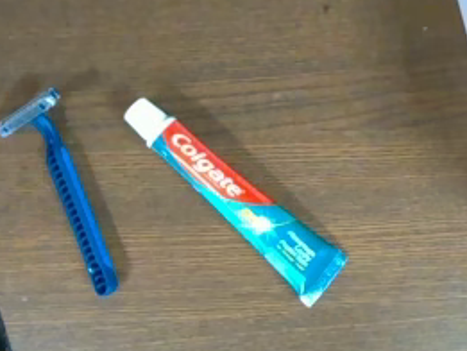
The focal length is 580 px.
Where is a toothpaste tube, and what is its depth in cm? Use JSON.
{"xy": [301, 255], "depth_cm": 31.5}
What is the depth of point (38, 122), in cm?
32.4
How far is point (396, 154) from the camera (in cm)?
33.8
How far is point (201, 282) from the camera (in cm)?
32.1
